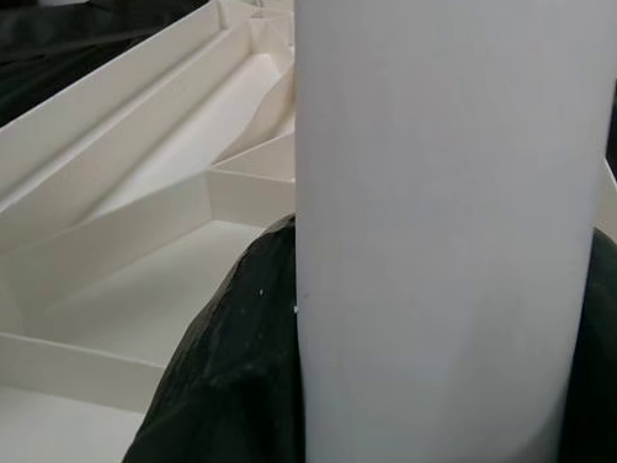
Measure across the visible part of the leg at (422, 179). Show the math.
Physical size ≈ 3.7 cm
Opposite edges: (296, 179), (599, 179)
Size in pixels = 599 − 296 = 303 px
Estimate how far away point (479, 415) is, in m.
0.06
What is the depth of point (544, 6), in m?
0.05
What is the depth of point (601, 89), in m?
0.06
